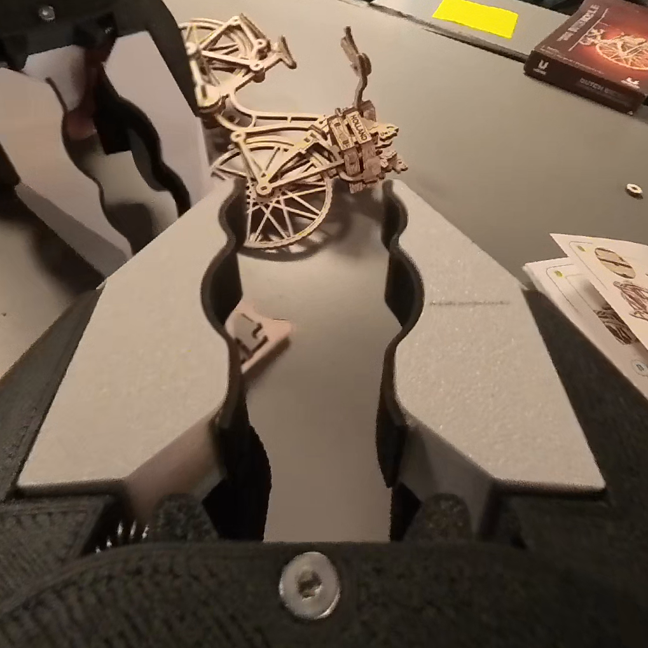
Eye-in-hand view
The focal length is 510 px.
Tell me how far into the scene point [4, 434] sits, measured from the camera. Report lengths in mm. 72 mm
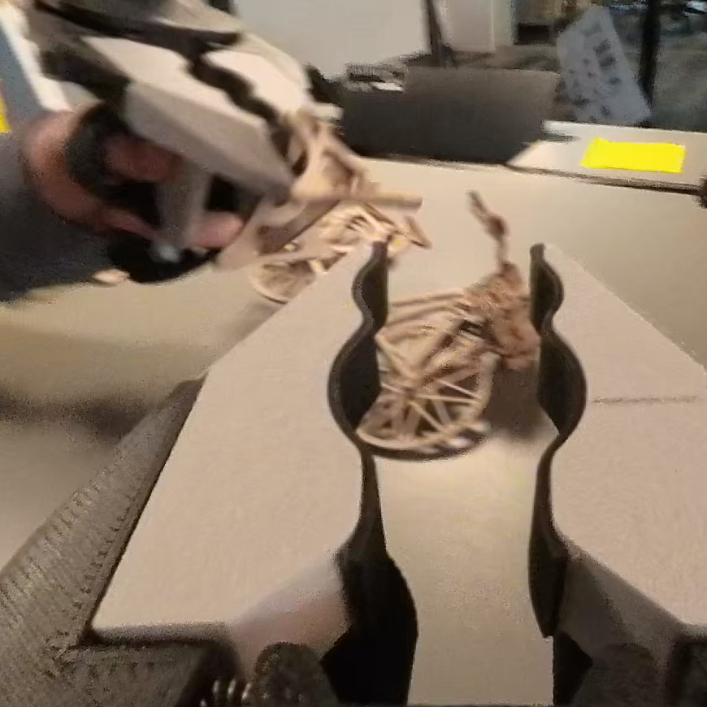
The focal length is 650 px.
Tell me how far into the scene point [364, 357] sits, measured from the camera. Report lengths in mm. 105 mm
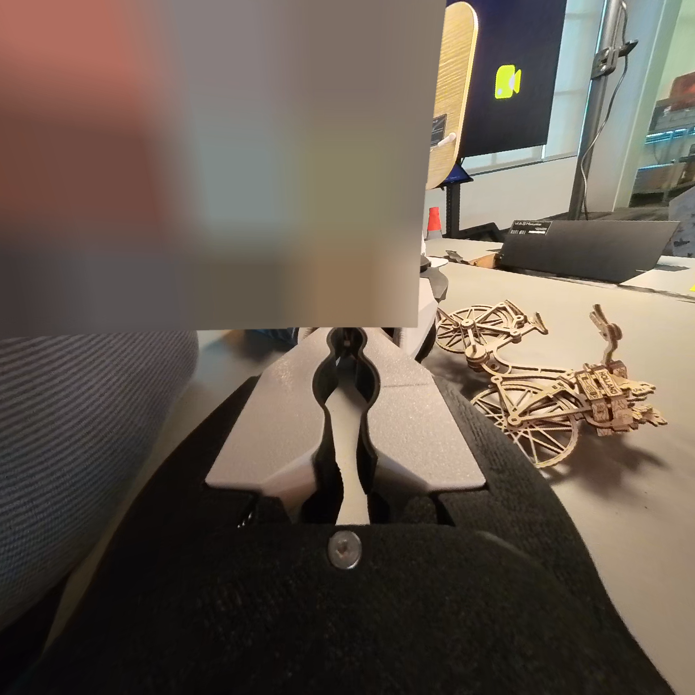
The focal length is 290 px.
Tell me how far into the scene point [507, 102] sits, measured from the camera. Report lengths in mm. 1624 mm
